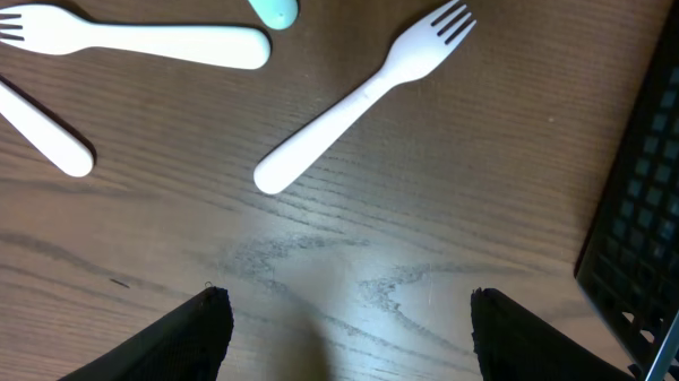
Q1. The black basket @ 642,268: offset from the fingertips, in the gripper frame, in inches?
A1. 5.9 to the right / 2.0 down / 2.9 forward

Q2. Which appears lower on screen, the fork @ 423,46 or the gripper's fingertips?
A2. the gripper's fingertips

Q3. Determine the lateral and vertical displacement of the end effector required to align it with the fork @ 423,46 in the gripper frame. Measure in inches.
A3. 1.7 to the right / 1.9 up

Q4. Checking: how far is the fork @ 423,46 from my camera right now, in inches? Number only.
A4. 7.9

